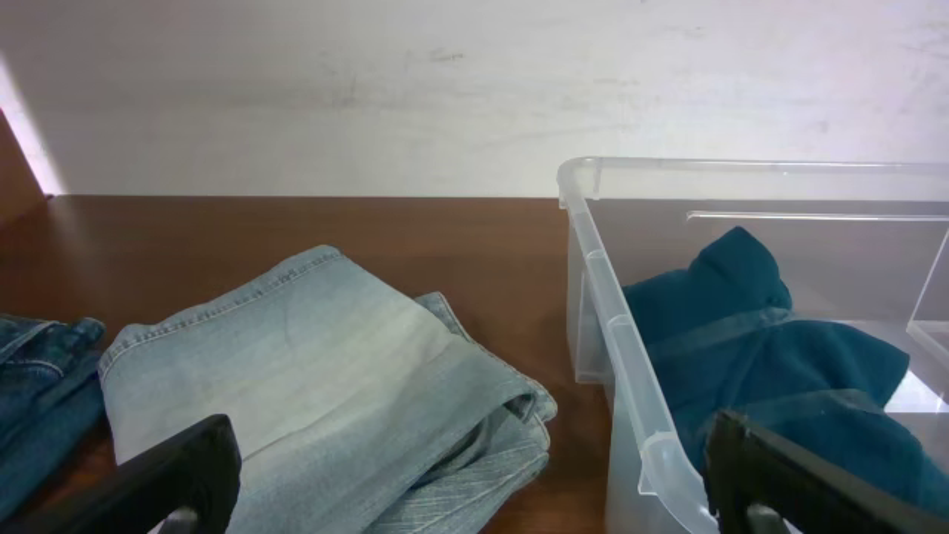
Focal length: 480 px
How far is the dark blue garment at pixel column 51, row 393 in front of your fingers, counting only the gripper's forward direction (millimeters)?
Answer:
around 147 millimeters
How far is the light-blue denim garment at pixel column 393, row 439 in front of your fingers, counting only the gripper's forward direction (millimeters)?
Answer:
around 111 millimeters
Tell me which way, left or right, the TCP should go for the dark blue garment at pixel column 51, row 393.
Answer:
left
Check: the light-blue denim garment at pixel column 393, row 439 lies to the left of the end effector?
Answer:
yep
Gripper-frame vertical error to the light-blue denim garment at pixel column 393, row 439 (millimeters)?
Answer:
114 millimeters down
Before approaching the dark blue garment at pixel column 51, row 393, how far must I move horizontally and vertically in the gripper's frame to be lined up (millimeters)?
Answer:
249 millimeters left and 117 millimeters down
